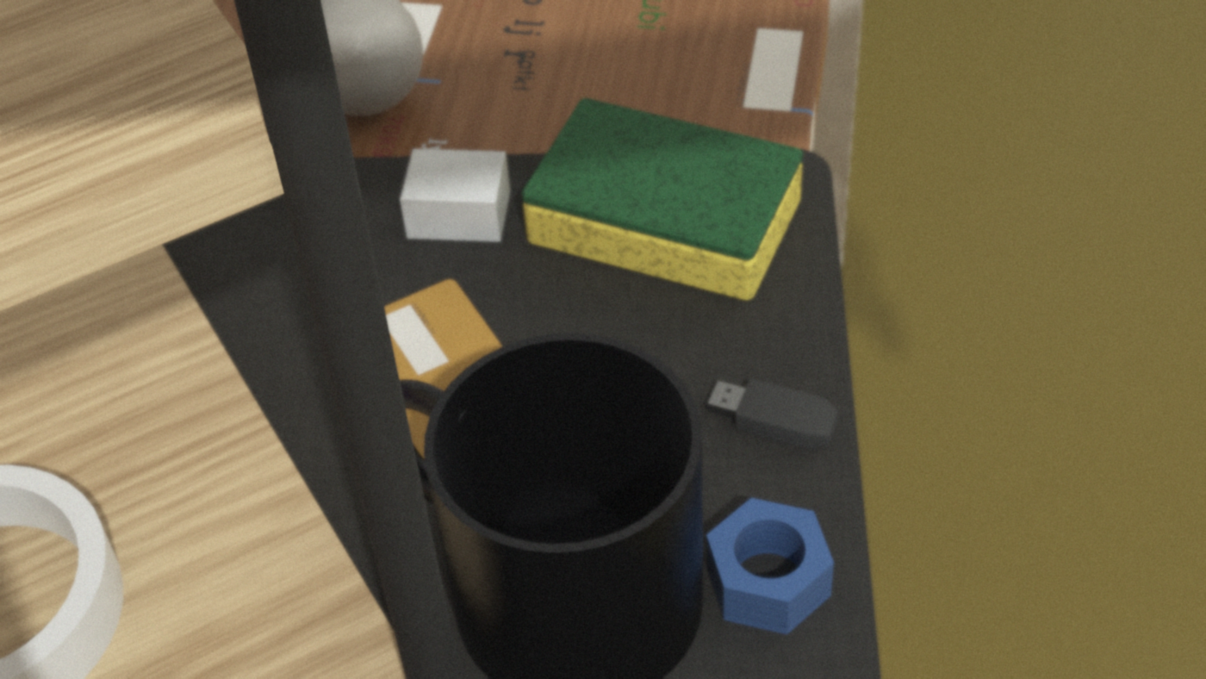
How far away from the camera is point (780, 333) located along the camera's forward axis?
68.9 centimetres

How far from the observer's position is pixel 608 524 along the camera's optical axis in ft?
2.056

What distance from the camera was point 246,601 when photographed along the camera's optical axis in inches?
23.62

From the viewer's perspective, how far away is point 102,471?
25.22 inches

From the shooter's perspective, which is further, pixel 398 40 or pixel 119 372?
pixel 398 40

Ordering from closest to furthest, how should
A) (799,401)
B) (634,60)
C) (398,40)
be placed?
(799,401) < (398,40) < (634,60)

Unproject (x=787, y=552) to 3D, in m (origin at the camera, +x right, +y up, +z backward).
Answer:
(0.065, -0.075, -0.615)

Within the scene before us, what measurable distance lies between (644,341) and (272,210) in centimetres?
17.8

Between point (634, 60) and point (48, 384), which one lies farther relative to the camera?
point (634, 60)

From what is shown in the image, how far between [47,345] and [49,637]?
156 millimetres

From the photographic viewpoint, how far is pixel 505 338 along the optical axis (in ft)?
2.277

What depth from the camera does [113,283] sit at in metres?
0.704

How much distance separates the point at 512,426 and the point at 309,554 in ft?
0.286

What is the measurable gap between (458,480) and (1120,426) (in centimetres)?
112.7

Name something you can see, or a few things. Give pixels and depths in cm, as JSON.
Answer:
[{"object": "block", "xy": [456, 195], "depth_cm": 71.5}, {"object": "ball", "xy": [373, 52], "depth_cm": 74.8}]

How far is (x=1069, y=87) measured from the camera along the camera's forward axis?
1.895 m

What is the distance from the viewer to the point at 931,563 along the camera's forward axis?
149.5 cm

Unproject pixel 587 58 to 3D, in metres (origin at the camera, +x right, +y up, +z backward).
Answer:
(-0.007, 0.130, -0.808)
